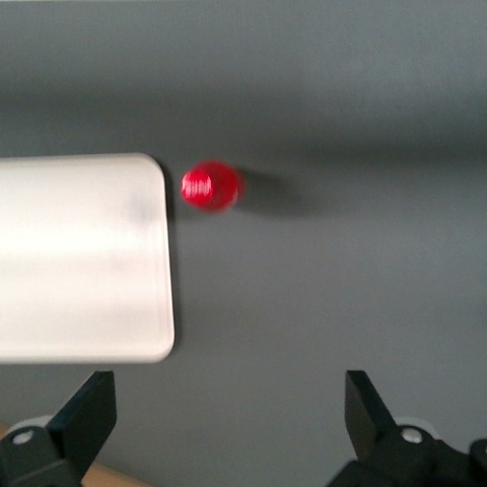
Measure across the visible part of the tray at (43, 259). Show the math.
Actual span ≈ 27.2 cm
Opposite edges: (46, 157), (48, 363)
Span in pixels = √((48 − 46)² + (363 − 157)²) = 206 px
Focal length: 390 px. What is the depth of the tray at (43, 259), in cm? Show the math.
Distance = focal length × actual span ÷ span in pixels = 390 × 27.2 ÷ 206 = 51.5 cm
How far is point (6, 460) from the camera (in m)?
0.09
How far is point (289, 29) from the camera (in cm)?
45.6
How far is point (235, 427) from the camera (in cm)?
52.6
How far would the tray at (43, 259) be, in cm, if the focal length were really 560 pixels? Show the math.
Distance = focal length × actual span ÷ span in pixels = 560 × 27.2 ÷ 206 = 73.9 cm
